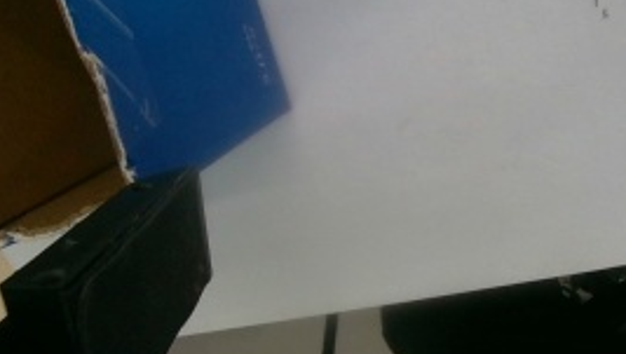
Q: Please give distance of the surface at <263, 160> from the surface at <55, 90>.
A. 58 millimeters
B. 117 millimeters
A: B.
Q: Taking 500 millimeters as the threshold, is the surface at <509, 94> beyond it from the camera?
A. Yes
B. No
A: B.
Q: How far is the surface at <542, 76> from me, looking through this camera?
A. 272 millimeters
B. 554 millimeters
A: A.
